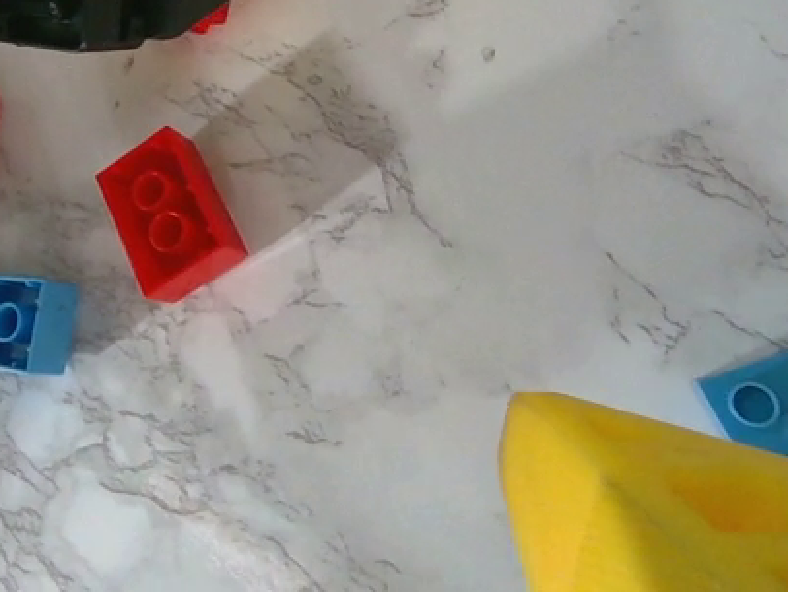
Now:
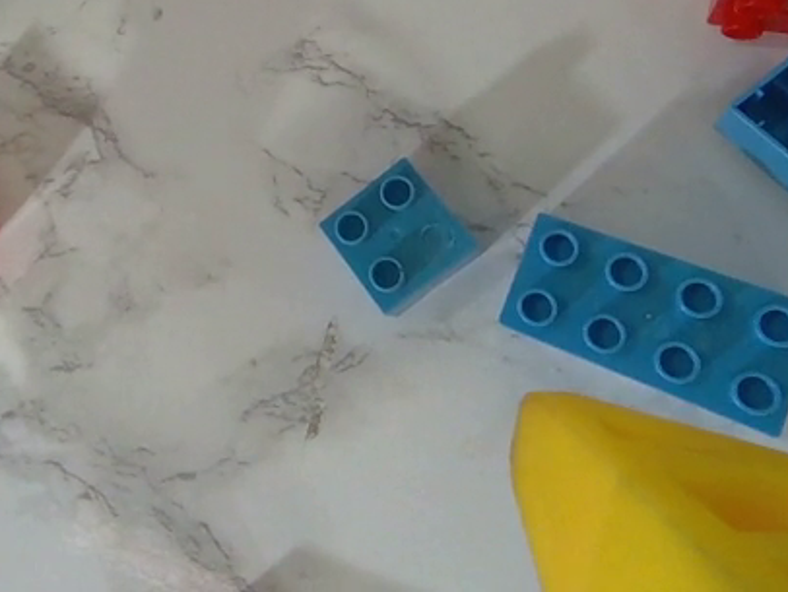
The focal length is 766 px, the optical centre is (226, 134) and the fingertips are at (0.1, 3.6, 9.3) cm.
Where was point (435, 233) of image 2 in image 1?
out of view
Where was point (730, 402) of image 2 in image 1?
out of view
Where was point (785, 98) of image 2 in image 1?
out of view
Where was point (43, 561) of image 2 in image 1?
out of view
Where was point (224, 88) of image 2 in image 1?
[563, 165]
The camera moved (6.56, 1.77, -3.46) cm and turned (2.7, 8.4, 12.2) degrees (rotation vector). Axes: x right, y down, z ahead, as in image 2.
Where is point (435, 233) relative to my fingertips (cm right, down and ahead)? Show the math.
Match in image 1: out of view, so can't triangulate
Estimated depth ≈ 20.7 cm
Right of the camera = (x − centre x) × depth ÷ focal length = (435 − 226) × 20.7 ÷ 766 = 5.6 cm
Down from the camera = (y − centre y) × depth ÷ focal length = (233 − 134) × 20.7 ÷ 766 = 2.7 cm
From the fingertips = (right, down, depth) − fingertips = (5.6, 2.7, 20.7) − (0.1, 3.6, 9.3) = (5.5, -0.9, 11.4) cm
Between the fingers? no
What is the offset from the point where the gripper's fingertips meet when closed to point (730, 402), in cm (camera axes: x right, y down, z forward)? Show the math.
Match in image 1: out of view, so can't triangulate
Estimated depth ≈ 17.2 cm
Right of the camera ≈ 11.5 cm
Down from the camera ≈ 6.1 cm
From the fingertips = (right, down, depth) − fingertips = (11.5, 6.1, 17.2) − (0.1, 3.6, 9.3) = (11.4, 2.5, 7.9) cm
Between the fingers? no
